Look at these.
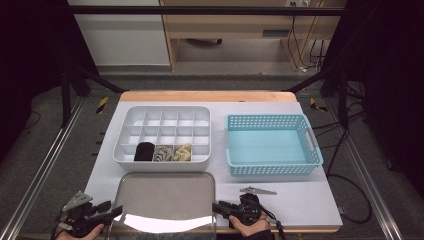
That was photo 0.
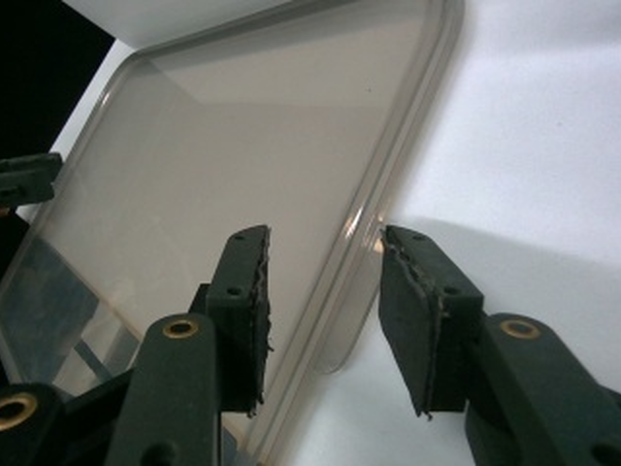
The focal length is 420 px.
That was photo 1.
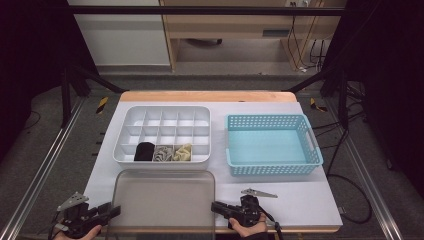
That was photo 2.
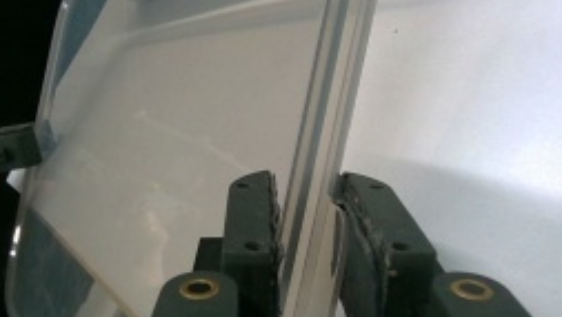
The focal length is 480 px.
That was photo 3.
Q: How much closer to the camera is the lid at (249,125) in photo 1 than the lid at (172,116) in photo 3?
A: 45 millimetres
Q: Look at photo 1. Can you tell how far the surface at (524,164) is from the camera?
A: Around 104 millimetres
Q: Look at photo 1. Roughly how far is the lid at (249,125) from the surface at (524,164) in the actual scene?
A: Around 123 millimetres
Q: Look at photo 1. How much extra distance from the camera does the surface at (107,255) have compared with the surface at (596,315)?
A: Around 150 millimetres
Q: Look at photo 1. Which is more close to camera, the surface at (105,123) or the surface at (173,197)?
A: The surface at (173,197)
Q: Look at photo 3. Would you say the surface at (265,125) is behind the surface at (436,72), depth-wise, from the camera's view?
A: Yes
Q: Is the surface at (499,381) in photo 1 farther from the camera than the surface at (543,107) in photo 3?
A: No
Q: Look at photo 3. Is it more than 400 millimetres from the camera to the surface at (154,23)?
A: No
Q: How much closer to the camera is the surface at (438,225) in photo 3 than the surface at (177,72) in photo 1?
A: 167 millimetres
